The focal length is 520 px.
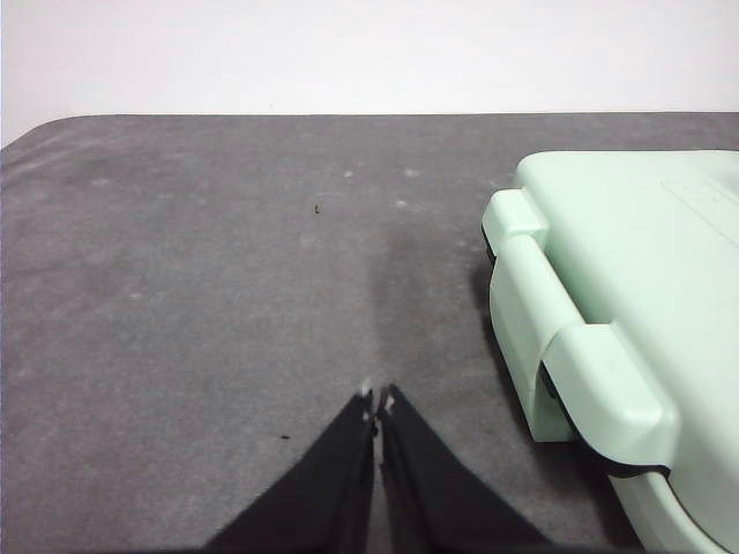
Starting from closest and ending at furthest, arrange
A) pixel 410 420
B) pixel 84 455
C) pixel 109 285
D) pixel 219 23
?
pixel 410 420
pixel 84 455
pixel 109 285
pixel 219 23

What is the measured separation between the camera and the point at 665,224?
252 mm

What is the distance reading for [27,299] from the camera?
33.9cm

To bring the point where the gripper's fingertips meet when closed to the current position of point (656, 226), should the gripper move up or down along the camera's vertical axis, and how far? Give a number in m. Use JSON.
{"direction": "up", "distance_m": 0.054}

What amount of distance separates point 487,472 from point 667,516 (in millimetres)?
82

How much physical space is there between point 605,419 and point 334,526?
129mm

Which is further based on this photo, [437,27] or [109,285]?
[437,27]

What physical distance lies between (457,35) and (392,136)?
0.508ft

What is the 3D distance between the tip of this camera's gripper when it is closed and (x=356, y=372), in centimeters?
16.7

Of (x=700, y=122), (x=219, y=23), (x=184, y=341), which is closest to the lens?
(x=184, y=341)

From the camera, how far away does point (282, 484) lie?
80 millimetres

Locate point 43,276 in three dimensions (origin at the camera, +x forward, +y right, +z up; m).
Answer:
(0.361, -0.230, 0.001)

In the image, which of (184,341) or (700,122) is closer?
(184,341)

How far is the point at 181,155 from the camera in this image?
1.819 ft

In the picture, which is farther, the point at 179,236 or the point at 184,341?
the point at 179,236

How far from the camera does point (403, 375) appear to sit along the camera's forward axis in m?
0.29

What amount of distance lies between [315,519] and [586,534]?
182mm

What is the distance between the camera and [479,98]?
684 millimetres

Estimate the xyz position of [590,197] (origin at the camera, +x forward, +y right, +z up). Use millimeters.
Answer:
(277, 112, 42)

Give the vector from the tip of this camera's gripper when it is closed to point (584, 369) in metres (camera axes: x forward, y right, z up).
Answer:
(0.063, 0.072, -0.003)

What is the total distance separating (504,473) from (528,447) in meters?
0.02

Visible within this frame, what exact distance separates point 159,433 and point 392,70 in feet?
1.77

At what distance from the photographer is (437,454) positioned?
8.7 cm

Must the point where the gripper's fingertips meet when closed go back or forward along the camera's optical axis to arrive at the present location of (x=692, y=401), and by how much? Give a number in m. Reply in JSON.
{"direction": "forward", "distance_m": 0.040}

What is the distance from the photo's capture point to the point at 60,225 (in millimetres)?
423

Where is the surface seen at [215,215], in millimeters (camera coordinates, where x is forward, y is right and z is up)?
(442, -137, 53)

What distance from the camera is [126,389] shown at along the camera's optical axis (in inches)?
10.85
